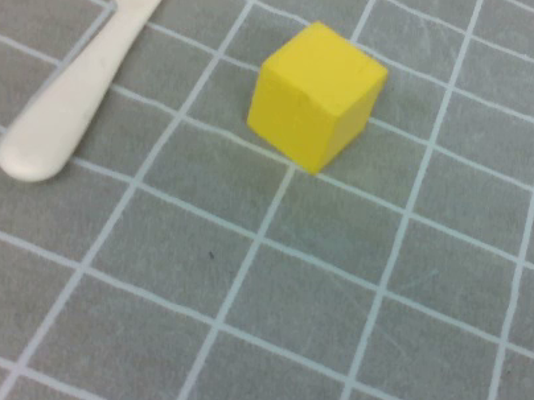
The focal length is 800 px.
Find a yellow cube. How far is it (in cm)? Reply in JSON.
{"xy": [319, 86], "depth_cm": 29.0}
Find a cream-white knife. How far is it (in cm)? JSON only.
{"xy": [37, 145], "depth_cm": 27.7}
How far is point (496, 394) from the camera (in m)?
0.281
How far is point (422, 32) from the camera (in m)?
0.376
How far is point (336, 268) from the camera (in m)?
0.293
